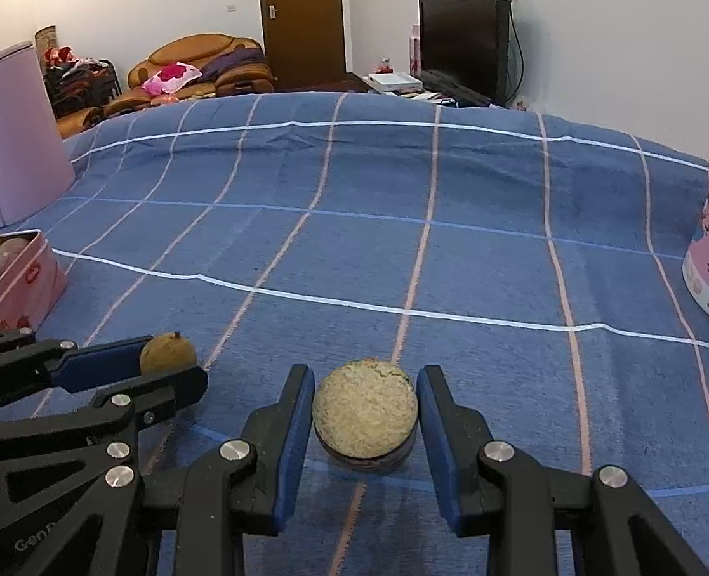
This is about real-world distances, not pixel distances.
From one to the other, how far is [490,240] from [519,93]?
4.819 feet

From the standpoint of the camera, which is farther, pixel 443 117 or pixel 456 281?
pixel 443 117

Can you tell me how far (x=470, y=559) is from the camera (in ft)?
0.354

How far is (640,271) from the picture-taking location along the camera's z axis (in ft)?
0.711

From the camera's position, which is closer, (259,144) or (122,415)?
(122,415)

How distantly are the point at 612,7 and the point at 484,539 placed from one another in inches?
52.22

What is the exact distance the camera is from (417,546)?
0.376ft

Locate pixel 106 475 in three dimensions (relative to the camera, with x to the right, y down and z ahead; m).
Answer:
(-0.053, 0.041, 0.064)

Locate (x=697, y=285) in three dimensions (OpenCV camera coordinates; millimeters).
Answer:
(233, 1, 188)

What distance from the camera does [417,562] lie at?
0.110 meters

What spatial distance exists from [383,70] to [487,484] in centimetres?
250.3

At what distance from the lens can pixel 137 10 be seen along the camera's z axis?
2805 millimetres

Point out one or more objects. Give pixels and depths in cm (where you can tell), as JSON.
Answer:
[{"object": "pink kettle", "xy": [13, 137]}, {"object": "halved fruit", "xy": [365, 419], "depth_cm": 11.4}]

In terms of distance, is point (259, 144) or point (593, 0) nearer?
point (259, 144)

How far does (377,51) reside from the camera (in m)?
2.986

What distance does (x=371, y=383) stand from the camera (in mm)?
120

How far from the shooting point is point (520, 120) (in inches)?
11.11

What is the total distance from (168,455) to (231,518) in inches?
4.23
